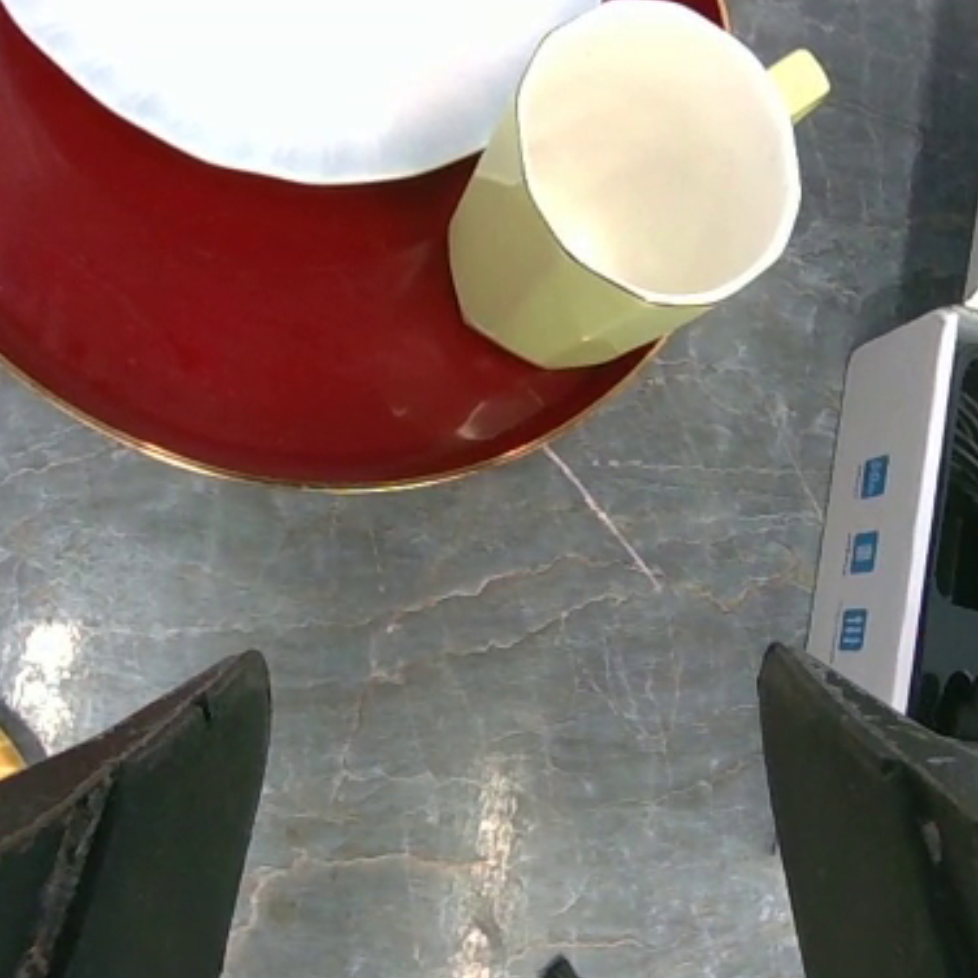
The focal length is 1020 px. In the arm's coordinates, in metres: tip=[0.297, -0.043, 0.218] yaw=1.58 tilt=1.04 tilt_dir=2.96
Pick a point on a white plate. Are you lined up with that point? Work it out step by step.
White plate: pixel (316, 50)
Going straight down, the gripper lands at: (339, 677)
Gap right in the picture ≈ -0.016 m
Gap up in the picture ≈ 0.202 m
Picture right, in the arm's axes = (cos(yaw), sin(yaw)) = (cos(1.58), sin(1.58)) = (-0.009, 1.000)
Picture up, in the arm's axes = (-sin(yaw), cos(yaw)) = (-1.000, -0.009)
Move = gap right × picture right + gap up × picture up = -0.016 × (-0.009, 1.000) + 0.202 × (-1.000, -0.009) = (-0.202, -0.018) m
Goal = tip + move = (0.297, -0.043) + (-0.202, -0.018) = (0.095, -0.061) m
Length of the move = √((-0.202)² + (-0.018)²) = 0.203 m
Lined up (within 0.02 m)? 0.203 ≥ 0.02, so no
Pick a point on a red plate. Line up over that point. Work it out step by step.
Red plate: pixel (245, 323)
Going straight down, the gripper lands at: (339, 677)
Gap right in the picture ≈ -0.035 m
Gap up in the picture ≈ 0.118 m
Picture right, in the arm's axes = (cos(yaw), sin(yaw)) = (cos(1.58), sin(1.58)) = (-0.009, 1.000)
Picture up, in the arm's axes = (-sin(yaw), cos(yaw)) = (-1.000, -0.009)
Move = gap right × picture right + gap up × picture up = -0.035 × (-0.009, 1.000) + 0.118 × (-1.000, -0.009) = (-0.118, -0.036) m
Goal = tip + move = (0.297, -0.043) + (-0.118, -0.036) = (0.179, -0.079) m
Length of the move = √((-0.118)² + (-0.036)²) = 0.123 m
Lined up before moving (within 0.02 m)? 0.123 ≥ 0.02, so no
